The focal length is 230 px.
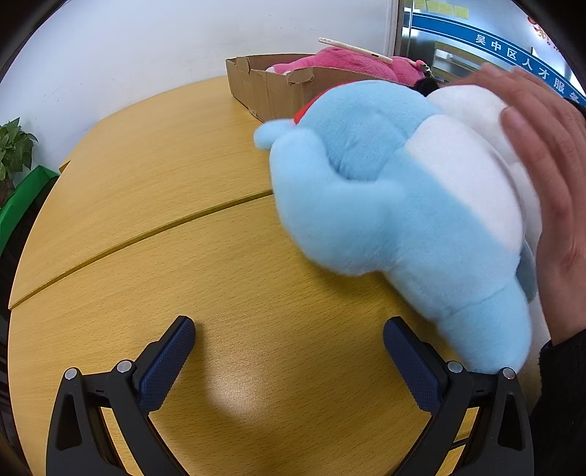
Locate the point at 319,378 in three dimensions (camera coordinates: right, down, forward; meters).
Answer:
(0.015, 0.064, 0.102)

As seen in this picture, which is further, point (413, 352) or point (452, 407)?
point (413, 352)

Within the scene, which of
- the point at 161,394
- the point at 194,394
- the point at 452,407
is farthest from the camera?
the point at 194,394

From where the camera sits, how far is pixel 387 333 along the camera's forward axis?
10.3cm

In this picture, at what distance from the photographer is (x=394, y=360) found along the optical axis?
92 millimetres

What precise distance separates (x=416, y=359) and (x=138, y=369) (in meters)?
0.109

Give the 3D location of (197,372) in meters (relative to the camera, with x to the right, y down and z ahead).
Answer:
(-0.049, 0.064, 0.100)

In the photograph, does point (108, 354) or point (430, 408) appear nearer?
point (430, 408)

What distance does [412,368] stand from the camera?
0.075m

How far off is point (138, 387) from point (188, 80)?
878 millimetres

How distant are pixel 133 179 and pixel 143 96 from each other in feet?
2.206

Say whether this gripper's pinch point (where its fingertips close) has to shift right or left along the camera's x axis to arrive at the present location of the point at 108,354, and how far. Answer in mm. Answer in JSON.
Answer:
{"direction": "left", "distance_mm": 112}

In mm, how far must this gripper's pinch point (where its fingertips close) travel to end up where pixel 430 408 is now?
94

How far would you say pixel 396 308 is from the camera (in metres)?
0.125

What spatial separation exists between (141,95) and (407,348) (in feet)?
3.035

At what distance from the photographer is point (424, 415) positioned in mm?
85

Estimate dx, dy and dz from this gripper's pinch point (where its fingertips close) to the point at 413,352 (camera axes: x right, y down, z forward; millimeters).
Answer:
(51, 6, -54)

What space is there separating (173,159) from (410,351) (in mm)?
258

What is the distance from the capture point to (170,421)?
0.081m

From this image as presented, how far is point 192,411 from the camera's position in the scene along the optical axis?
0.087 m

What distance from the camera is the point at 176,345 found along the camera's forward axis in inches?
3.45

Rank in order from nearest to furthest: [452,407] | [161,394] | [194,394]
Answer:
[452,407]
[161,394]
[194,394]

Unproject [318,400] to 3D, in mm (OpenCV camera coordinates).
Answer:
(14, 74, 95)

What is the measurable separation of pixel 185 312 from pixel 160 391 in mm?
58

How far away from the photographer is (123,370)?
0.195ft

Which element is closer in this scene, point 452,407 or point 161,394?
point 452,407
